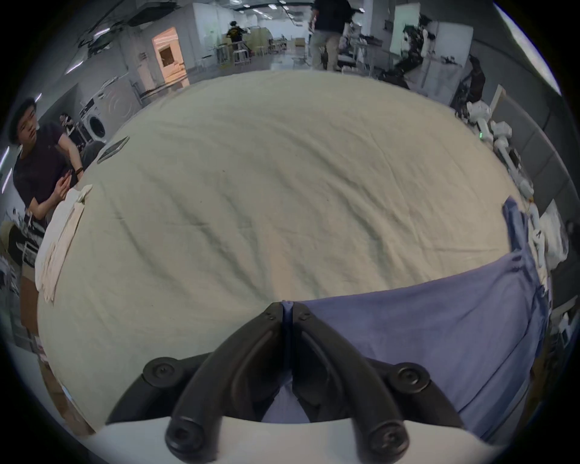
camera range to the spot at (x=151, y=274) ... 0.129 m.
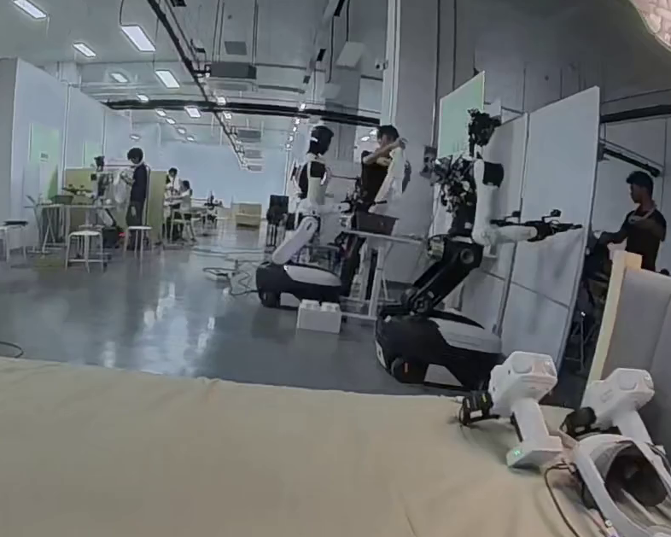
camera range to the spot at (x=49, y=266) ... 4.831 m.
